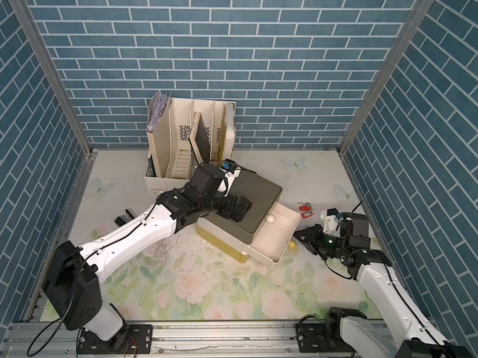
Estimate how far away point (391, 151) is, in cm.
95.5
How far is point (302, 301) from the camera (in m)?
0.821
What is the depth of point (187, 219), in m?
0.568
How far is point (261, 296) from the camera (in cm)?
83.2
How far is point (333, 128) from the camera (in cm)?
119.0
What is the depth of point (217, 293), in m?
0.838
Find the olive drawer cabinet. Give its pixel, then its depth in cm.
(234, 238), 79.8 cm
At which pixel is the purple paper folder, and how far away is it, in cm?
(154, 116), 90.8 cm
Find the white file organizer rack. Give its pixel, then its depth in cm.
(189, 134), 99.2 cm
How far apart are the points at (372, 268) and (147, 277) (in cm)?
63.6
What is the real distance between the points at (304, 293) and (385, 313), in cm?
36.1
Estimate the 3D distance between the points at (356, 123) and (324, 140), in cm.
14.9
